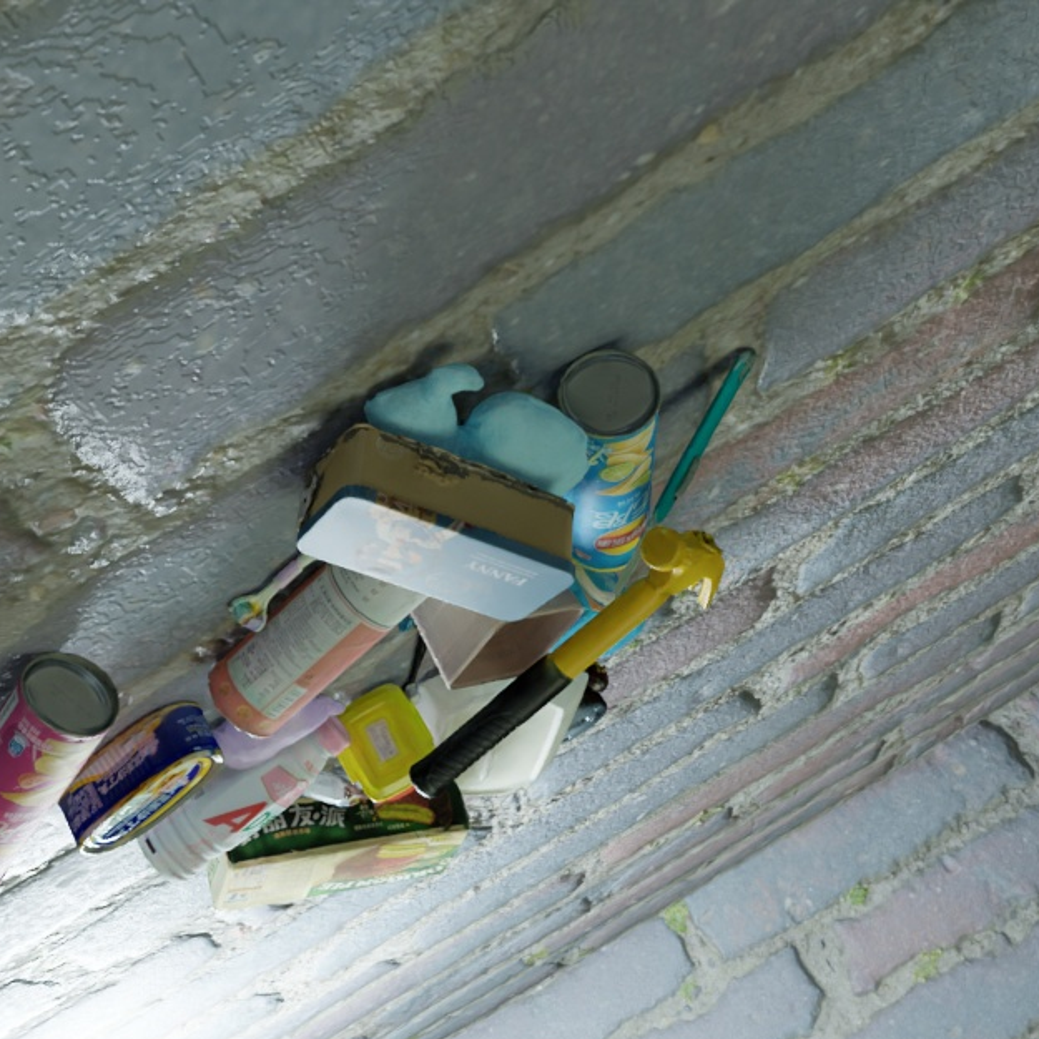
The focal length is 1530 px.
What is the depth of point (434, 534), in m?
0.945
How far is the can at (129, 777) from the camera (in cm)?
119.6
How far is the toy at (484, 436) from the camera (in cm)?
98.8
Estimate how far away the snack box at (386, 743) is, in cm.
135.5
